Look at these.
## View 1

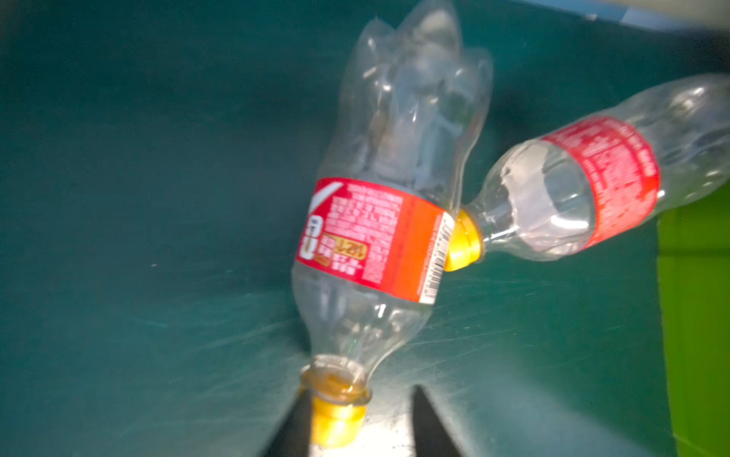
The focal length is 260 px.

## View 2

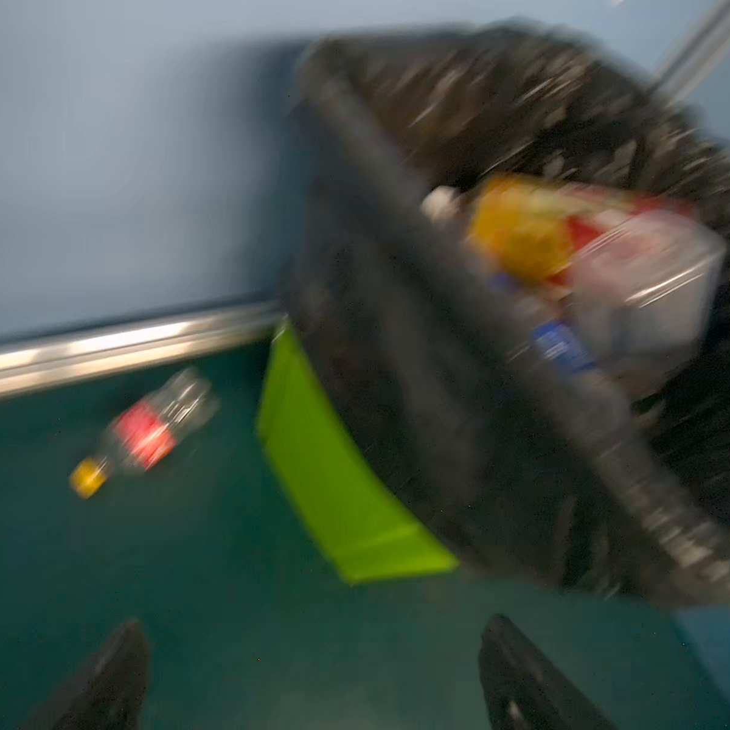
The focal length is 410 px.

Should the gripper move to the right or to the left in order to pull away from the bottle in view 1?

left

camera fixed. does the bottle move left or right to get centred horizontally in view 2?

right

